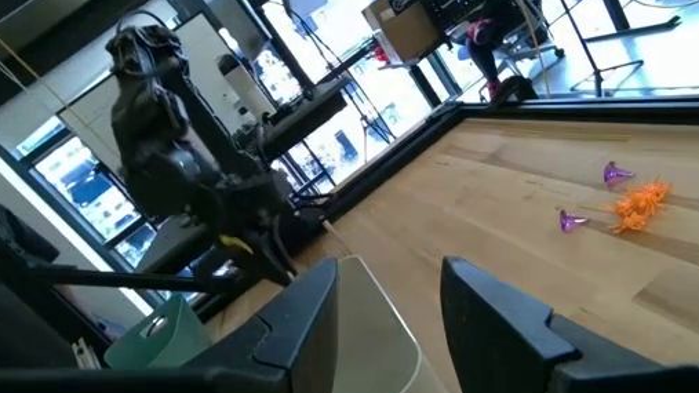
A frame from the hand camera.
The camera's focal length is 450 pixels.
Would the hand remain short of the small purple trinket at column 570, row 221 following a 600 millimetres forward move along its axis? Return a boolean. false
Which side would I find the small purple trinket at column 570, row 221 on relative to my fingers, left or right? right
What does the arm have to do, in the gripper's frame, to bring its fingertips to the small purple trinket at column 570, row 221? right: 178 millimetres, down: 99 millimetres and forward: 262 millimetres
